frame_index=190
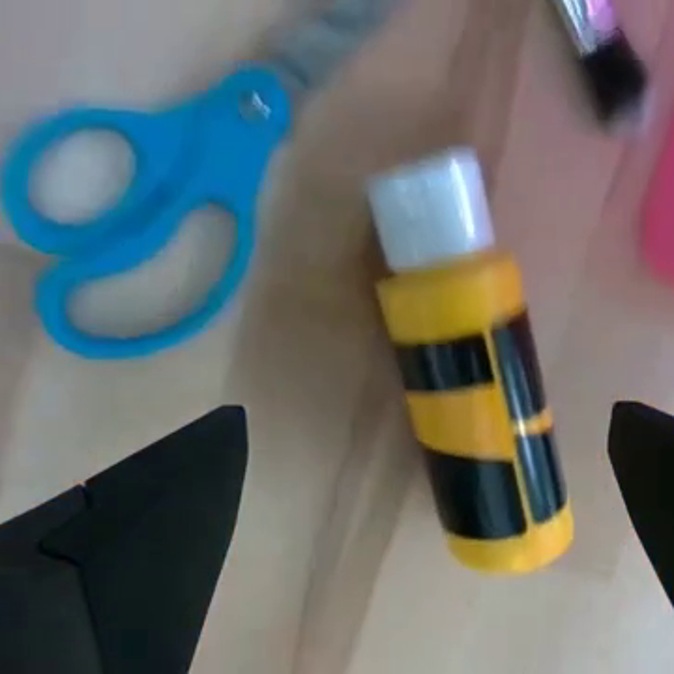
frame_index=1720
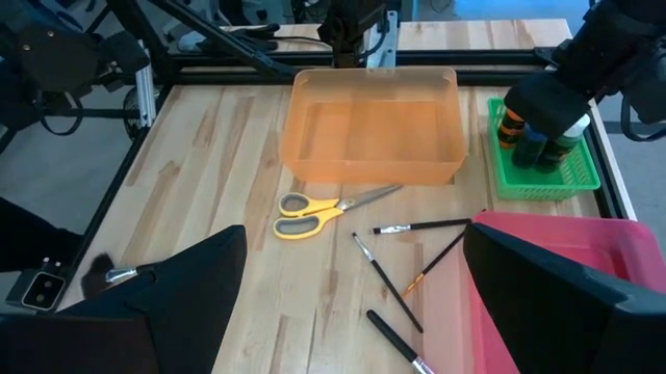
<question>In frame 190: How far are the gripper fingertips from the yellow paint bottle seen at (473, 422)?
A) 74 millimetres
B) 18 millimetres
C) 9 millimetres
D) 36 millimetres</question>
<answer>D</answer>
